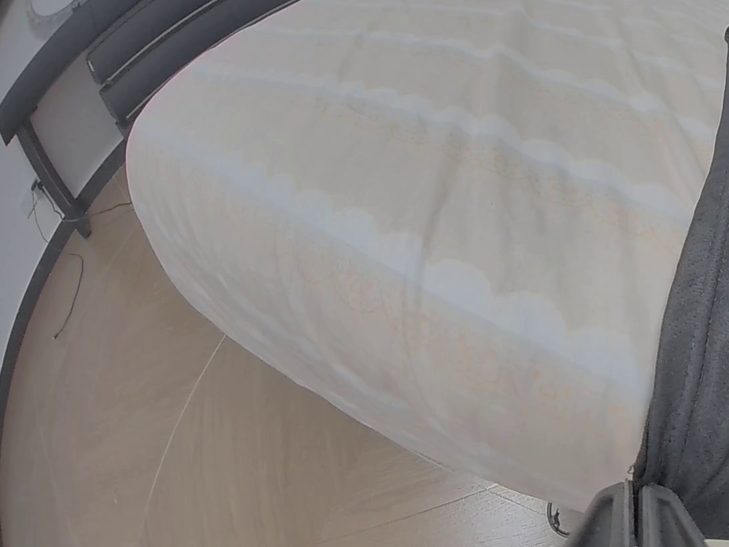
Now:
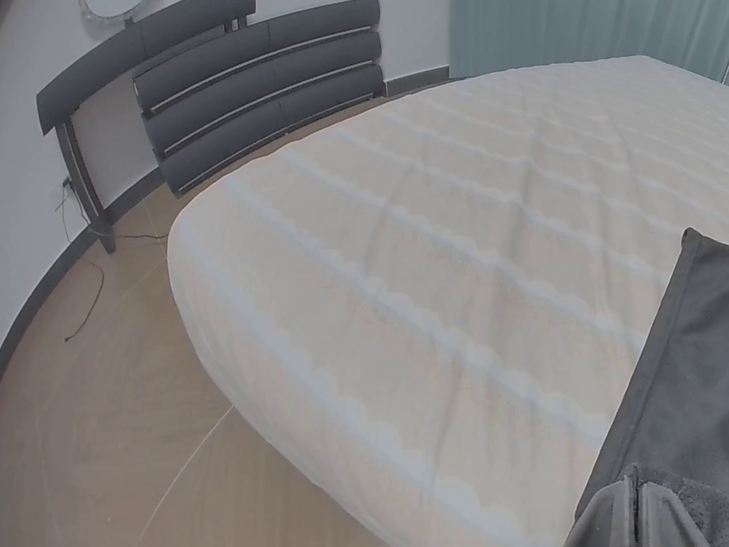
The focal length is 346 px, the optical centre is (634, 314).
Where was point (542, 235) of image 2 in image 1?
[552, 38]
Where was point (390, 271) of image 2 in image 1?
[369, 75]
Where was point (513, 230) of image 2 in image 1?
[517, 33]
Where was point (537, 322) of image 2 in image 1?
[558, 99]
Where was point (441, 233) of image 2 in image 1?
[431, 41]
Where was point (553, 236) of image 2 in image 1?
[566, 38]
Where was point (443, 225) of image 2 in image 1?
[432, 36]
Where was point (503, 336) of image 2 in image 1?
[516, 110]
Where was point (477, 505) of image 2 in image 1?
[489, 294]
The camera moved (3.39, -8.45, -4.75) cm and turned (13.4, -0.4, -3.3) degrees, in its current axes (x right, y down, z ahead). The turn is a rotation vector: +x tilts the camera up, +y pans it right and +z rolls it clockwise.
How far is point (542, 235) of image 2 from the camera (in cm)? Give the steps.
In image 1: (552, 38)
Lens distortion: too large to triangulate
Depth by eye: about 30.5 cm
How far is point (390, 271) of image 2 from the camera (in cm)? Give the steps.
In image 1: (369, 75)
Lens distortion: too large to triangulate
Depth by eye: about 23.6 cm
